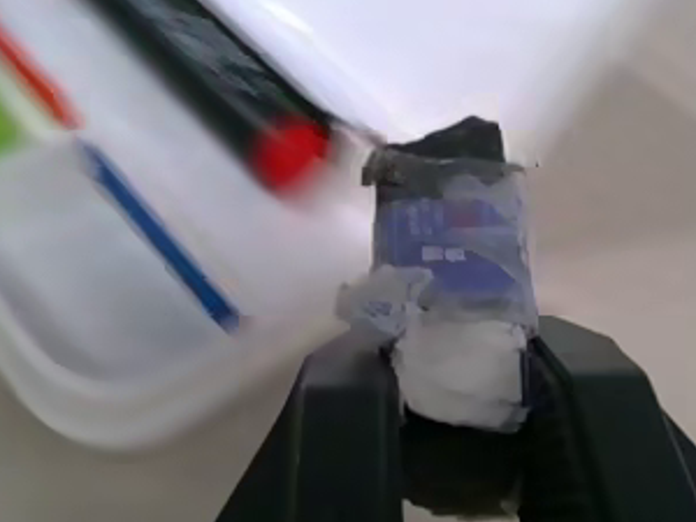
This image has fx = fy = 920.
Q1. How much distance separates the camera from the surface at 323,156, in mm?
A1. Maybe 204 millimeters.

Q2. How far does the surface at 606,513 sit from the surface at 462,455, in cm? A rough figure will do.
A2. I'd say 2 centimeters.

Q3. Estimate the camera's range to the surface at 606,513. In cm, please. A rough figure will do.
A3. 6 centimeters, roughly.

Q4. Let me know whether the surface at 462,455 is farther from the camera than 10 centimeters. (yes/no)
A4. No.

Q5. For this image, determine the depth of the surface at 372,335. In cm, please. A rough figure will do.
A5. Estimated at 9 centimeters.

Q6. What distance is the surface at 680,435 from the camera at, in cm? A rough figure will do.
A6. Somewhere near 7 centimeters.

